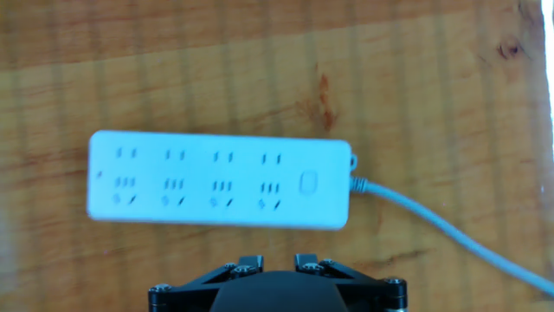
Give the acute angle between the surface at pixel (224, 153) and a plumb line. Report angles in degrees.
About 89°.
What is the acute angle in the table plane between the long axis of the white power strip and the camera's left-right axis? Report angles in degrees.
About 2°.
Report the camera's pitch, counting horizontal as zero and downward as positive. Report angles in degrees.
About 89°.
